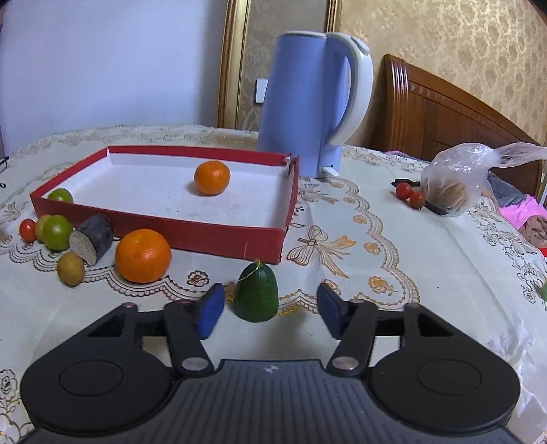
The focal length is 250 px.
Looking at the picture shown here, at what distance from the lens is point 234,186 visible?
1.079 feet

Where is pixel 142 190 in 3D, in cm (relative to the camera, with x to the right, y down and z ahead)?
(-16.6, -4.8, 30.0)

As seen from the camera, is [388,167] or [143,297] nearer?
[143,297]

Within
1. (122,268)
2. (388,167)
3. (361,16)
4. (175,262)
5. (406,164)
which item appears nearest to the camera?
(122,268)

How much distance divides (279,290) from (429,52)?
4.219 feet

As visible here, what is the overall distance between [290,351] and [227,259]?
98 millimetres

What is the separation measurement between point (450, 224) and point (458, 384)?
0.365 metres

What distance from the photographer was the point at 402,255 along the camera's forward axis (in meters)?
0.244

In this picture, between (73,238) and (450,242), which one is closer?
(73,238)

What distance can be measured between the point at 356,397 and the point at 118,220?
0.740ft

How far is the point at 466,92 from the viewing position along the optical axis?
0.874m

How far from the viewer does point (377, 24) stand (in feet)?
2.427

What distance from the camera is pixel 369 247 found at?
9.90 inches

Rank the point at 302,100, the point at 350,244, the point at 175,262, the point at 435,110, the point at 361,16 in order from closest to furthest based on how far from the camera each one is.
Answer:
the point at 175,262, the point at 350,244, the point at 302,100, the point at 361,16, the point at 435,110

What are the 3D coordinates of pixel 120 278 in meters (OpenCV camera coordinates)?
(-0.122, 0.041, 0.180)

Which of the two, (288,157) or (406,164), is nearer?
(288,157)

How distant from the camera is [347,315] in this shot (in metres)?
0.090

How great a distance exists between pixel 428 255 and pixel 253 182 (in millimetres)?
241

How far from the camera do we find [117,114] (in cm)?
84.3

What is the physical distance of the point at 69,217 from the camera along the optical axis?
0.690 ft

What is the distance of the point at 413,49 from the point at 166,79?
1063 mm

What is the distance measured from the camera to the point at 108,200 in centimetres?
27.4

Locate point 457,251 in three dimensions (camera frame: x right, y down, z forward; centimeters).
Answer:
(23.6, 2.9, 26.0)
